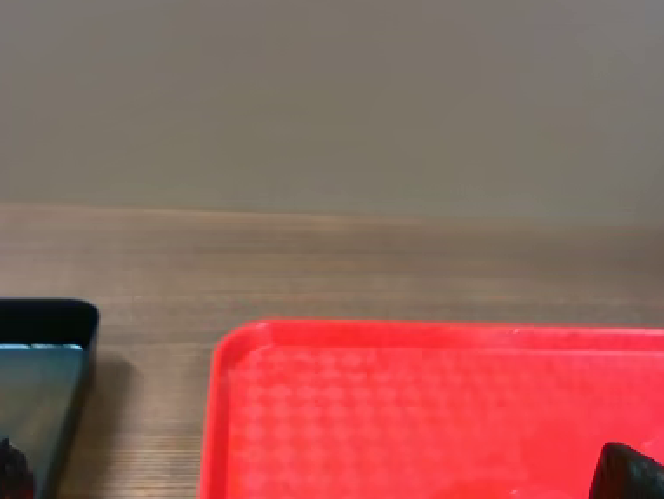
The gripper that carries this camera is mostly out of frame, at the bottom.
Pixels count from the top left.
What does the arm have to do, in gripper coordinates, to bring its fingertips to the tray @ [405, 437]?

5.7 cm to the right, then 16.5 cm down, then 19.3 cm forward.

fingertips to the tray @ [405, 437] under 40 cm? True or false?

True.

